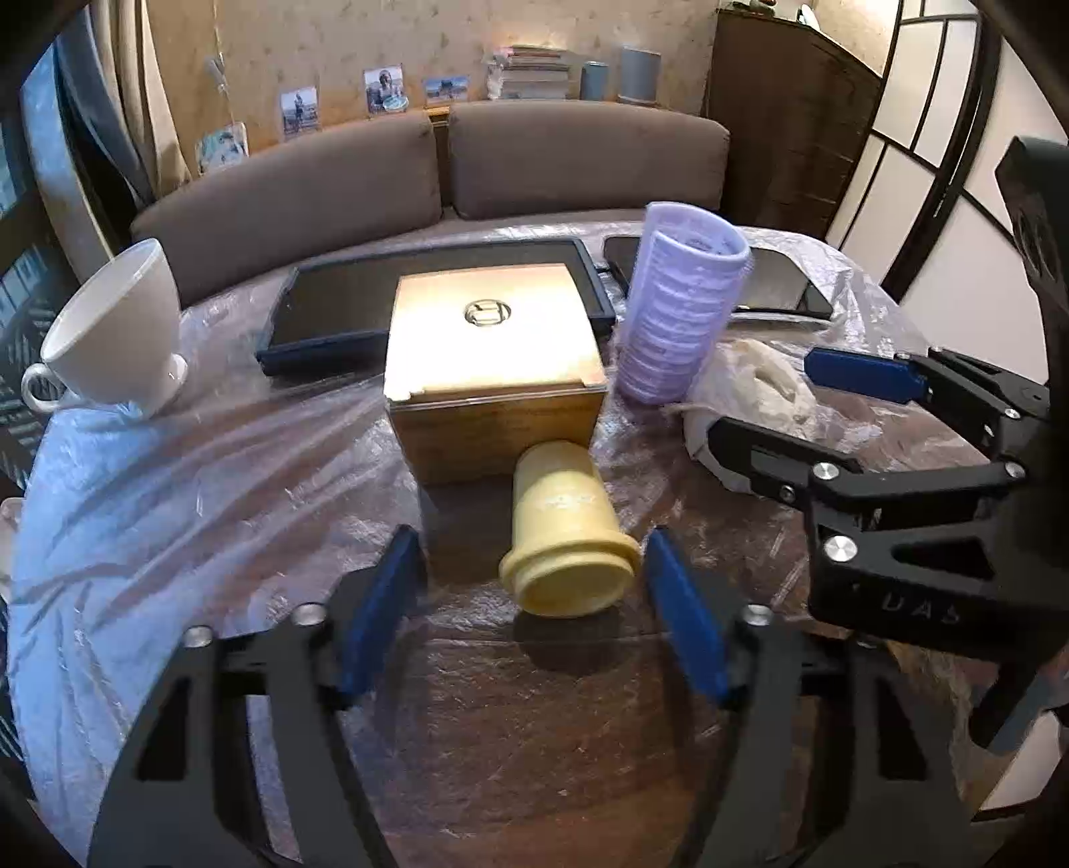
Does the yellow cup or the dark tablet sit farther from the camera?
Answer:
The dark tablet is deeper.
Before I go further, how long is the yellow cup in inches?
Answer:
around 1.9 inches
Please work out how wide the yellow cup is. (in inches)
Answer:
Roughly 1.2 inches.
In terms of depth, which comes first from the camera: the cardboard box or the paper ball?
Answer:
The cardboard box is closer.
